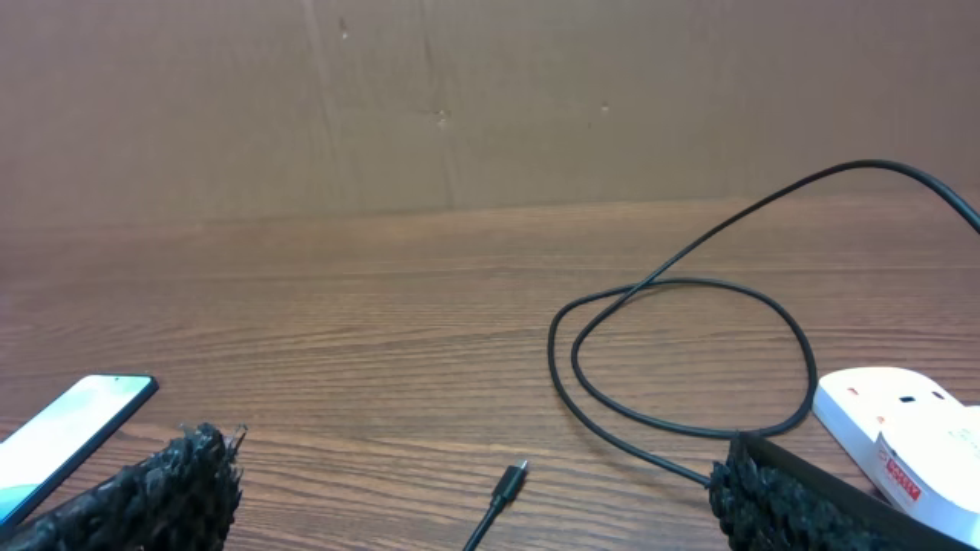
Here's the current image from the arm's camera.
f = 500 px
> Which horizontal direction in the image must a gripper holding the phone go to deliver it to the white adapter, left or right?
right
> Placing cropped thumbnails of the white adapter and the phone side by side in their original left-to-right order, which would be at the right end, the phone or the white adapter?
the white adapter
